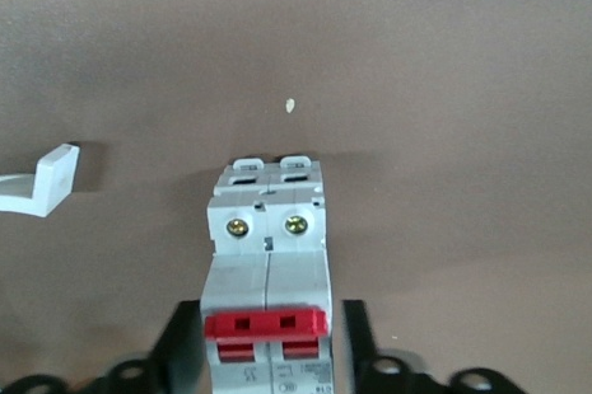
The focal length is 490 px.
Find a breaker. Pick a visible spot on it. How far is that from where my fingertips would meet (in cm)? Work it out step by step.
Where the fingertips would meet: pixel (270, 324), depth ≈ 16.4 cm
Breaker: pixel (267, 289), depth ≈ 13.8 cm
Forward = object depth - fingertip depth = 13.8 - 16.4 = -2.6 cm
Right of the fingertips ≈ 0.1 cm
Down from the fingertips ≈ -1.9 cm
Distance = sqrt(forward^2 + right^2 + down^2) = sqrt((-2.6)^2 + 0.1^2 + (-1.9)^2) = 3.2 cm
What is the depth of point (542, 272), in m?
0.21
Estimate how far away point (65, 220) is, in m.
0.20
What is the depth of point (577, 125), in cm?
18.6
